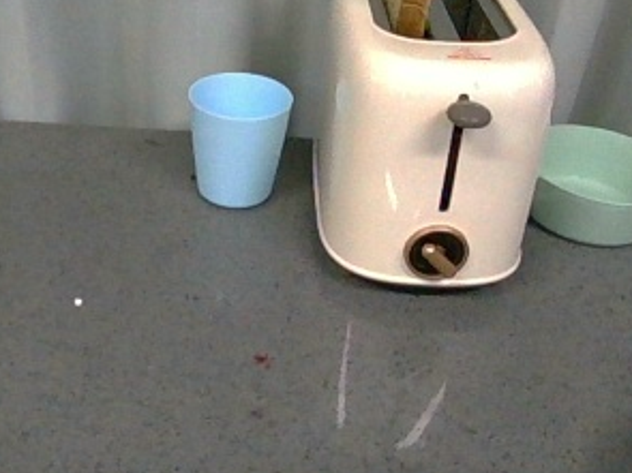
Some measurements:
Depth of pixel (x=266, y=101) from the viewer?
26.3 inches
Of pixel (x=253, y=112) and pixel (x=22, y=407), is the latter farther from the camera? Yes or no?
no
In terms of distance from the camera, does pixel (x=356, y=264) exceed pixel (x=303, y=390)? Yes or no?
yes
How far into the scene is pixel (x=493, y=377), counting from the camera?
20.9 inches
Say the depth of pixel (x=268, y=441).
18.3 inches
